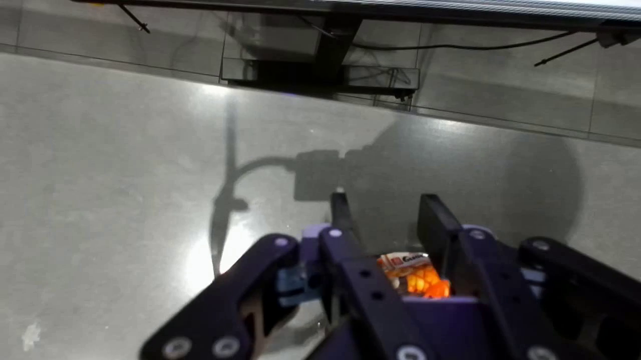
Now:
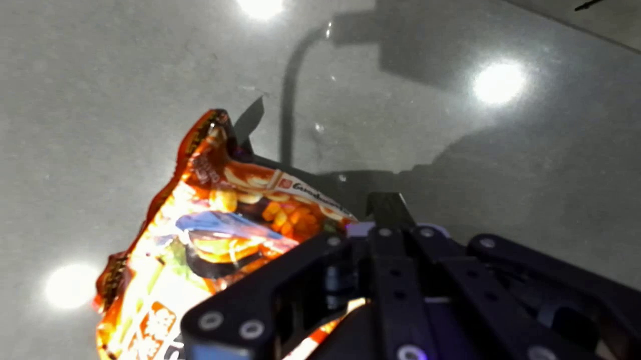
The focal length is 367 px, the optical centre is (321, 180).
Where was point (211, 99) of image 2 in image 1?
hidden
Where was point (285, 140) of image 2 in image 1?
hidden
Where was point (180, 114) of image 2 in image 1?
hidden
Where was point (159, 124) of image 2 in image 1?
hidden
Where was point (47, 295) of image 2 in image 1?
out of view
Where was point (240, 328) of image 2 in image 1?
on the gripper
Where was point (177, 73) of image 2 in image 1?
hidden
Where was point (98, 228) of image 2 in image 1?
out of view
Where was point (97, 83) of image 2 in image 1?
hidden
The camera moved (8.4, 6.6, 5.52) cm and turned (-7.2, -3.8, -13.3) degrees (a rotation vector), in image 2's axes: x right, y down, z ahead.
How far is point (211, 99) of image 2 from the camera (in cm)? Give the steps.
In image 1: hidden, so can't triangulate
Depth by eye ≈ 19.0 cm
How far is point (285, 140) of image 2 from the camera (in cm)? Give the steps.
In image 1: hidden, so can't triangulate
Depth by eye ≈ 19.2 cm
